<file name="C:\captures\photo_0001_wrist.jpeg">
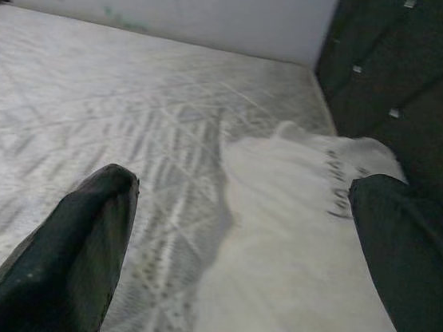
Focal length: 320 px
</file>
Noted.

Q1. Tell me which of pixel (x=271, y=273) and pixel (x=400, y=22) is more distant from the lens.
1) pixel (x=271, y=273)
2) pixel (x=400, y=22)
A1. 2)

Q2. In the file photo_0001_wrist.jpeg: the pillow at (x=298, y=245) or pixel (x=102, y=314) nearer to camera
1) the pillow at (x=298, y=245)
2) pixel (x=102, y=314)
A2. 2)

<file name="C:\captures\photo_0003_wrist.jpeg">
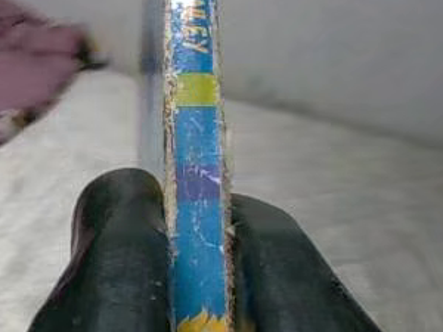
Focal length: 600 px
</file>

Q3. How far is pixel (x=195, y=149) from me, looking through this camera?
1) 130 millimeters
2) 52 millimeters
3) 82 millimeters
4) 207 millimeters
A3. 3)

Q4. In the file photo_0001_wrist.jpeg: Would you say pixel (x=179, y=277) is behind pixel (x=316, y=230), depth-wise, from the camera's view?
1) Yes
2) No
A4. 1)

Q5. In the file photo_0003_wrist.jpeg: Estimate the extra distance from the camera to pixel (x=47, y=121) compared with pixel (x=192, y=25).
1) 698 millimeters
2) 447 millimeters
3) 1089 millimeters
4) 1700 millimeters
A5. 3)

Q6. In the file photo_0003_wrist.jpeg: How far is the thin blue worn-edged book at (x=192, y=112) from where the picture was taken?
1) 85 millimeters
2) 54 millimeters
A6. 1)

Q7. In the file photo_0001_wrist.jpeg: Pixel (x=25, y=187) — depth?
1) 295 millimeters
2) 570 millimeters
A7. 2)

